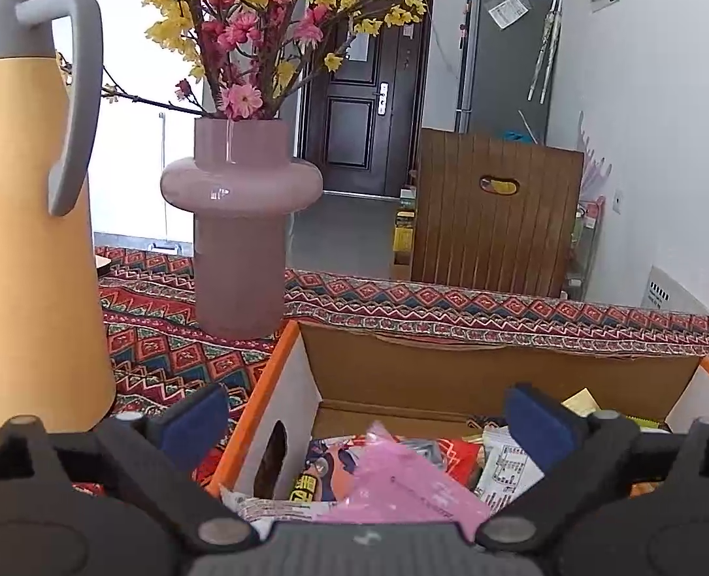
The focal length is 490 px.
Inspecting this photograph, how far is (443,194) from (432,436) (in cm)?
84.5

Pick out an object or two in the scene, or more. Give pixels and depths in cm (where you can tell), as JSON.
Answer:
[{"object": "yellow jug", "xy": [8, 198], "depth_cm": 21.3}, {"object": "pink packet", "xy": [408, 486]}, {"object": "pink vase", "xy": [240, 219], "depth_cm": 41.0}]

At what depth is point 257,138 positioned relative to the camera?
388 mm

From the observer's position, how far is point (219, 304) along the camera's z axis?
0.437 m

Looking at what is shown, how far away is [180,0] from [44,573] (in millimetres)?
356

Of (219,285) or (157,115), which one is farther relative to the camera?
(157,115)

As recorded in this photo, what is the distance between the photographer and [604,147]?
6.025ft

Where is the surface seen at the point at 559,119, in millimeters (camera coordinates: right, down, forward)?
(1161, -952, 2479)

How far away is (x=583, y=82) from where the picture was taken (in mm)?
2091

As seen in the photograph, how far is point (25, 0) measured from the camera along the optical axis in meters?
0.195

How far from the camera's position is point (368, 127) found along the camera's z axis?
4489 millimetres

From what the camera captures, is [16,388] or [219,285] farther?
[219,285]

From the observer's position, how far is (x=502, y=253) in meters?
1.116

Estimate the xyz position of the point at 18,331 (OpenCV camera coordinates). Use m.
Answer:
(-0.196, 0.027, 0.236)

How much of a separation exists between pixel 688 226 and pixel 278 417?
1.381 meters

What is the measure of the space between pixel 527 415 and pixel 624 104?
1.970 meters

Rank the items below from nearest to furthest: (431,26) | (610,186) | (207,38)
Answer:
(207,38) < (610,186) < (431,26)

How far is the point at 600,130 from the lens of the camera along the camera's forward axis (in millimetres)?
1892
